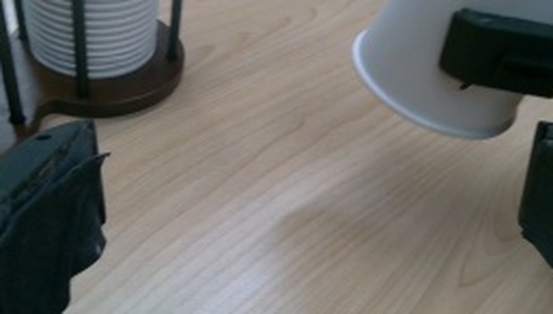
* **depth reading for the spot at (222, 74):** 0.32 metres.
* **the spot at (84, 239) distance from lens:** 0.09 metres.
* **closer one (the spot at (276, 198), the spot at (506, 84)):** The spot at (506, 84).
* **3D dist the spot at (171, 41) to the spot at (84, 239):** 0.22 metres.
* **farther of the spot at (293, 272) and the spot at (220, 106):** The spot at (220, 106).
* **Distance (the spot at (506, 84), the spot at (276, 198)):** 0.13 metres.
* **distance between the spot at (222, 74) and the spot at (220, 106):** 0.03 metres.
